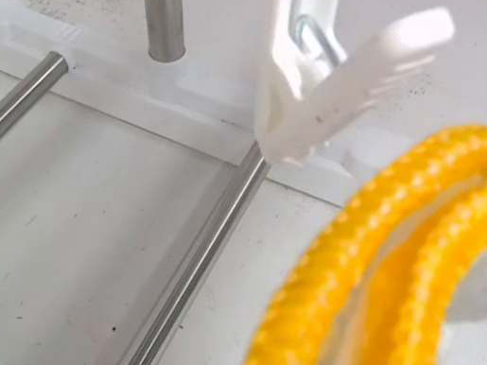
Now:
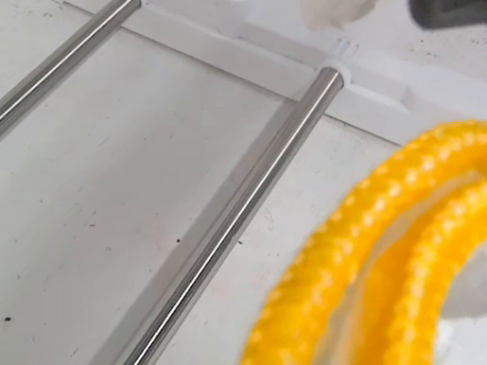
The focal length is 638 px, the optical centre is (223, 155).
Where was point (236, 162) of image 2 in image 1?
[175, 235]
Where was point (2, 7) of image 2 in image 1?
out of view
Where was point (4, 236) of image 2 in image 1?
out of view
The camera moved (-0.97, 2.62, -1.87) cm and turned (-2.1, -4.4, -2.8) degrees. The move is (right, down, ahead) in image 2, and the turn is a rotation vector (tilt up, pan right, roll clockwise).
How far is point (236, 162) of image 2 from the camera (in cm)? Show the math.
Same point in image 1: (175, 235)
Lens distortion: small, but non-square pixels can throw off triangulation
Estimated depth ≈ 39.9 cm
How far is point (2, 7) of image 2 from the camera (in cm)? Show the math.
Same point in image 1: out of view, so can't triangulate
Estimated depth ≈ 51.0 cm
